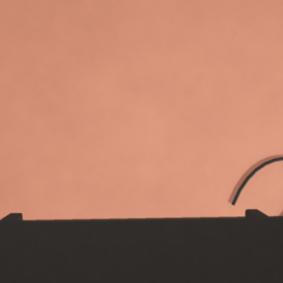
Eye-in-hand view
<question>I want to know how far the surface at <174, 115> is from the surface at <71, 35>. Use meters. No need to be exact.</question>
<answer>0.13 m.</answer>
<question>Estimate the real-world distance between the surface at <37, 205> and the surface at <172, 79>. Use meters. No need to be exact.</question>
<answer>0.20 m.</answer>
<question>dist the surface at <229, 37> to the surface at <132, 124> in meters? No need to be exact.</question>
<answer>0.13 m.</answer>
